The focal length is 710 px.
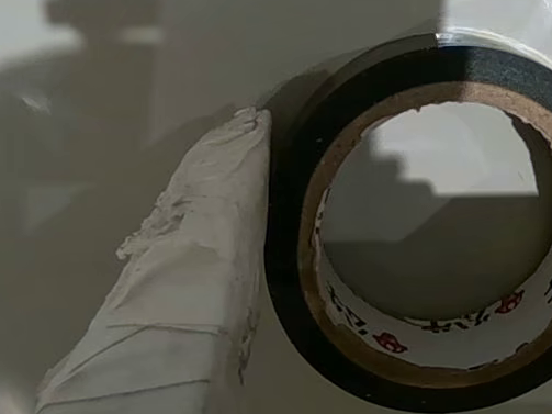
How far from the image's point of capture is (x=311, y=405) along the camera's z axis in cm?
36.3

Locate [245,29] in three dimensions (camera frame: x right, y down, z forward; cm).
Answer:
(-1.2, -7.9, 31.6)

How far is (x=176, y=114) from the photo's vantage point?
0.328 metres

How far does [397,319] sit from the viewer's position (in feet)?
1.128

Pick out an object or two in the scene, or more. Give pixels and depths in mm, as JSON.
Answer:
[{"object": "tape roll", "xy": [447, 222], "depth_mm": 333}]

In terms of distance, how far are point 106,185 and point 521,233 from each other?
19.6cm

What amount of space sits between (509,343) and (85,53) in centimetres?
22.4

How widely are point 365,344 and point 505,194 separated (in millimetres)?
101

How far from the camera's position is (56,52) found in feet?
1.075

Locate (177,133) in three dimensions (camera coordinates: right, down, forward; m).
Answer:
(-0.043, -0.033, 0.330)

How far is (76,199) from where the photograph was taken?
0.343 m

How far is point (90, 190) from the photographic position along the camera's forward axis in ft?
1.120

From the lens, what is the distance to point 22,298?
35.7cm

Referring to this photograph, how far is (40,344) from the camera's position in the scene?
362 millimetres

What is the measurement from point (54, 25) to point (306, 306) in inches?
6.57
